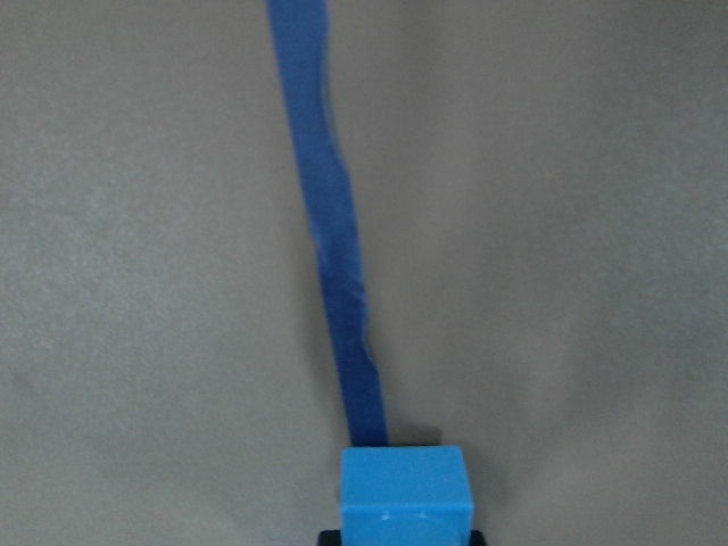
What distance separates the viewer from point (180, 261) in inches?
4.81

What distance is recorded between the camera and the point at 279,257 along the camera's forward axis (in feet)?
0.404

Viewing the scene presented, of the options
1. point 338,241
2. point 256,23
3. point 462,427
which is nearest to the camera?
point 256,23

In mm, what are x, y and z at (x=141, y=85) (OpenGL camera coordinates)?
(-44, 37, -103)

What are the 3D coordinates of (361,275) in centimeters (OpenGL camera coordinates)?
(-0.1, 0.0, -12.6)

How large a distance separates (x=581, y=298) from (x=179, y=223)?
0.098 m

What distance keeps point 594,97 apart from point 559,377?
0.074 metres

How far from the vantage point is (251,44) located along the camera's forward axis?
101 millimetres

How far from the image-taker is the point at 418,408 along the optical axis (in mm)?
147

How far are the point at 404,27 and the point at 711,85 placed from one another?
6.5 cm

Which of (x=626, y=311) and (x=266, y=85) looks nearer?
(x=266, y=85)

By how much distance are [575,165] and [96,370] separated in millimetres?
126

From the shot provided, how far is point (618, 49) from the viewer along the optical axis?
104mm

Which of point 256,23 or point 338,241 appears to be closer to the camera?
point 256,23

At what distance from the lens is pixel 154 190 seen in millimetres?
114

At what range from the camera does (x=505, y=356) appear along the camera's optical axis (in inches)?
5.52

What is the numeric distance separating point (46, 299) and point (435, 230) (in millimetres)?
93

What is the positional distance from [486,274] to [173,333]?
0.078 metres

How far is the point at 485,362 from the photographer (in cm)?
14.1

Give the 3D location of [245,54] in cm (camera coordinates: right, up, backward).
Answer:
(-2.3, 4.3, -10.1)

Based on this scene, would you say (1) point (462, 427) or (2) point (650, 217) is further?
(1) point (462, 427)

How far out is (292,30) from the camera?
0.327 feet

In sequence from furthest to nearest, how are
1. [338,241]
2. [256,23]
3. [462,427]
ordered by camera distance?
1. [462,427]
2. [338,241]
3. [256,23]
